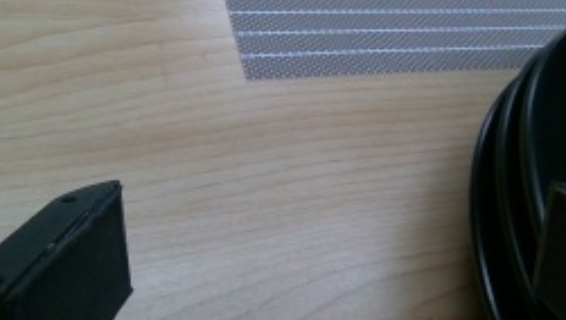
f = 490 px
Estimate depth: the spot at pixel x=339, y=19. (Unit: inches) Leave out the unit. 8.6
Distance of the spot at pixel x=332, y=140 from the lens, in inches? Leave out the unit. 7.0
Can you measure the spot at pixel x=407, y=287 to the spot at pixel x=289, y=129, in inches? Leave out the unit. 2.7
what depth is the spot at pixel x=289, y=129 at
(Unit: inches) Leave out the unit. 7.0
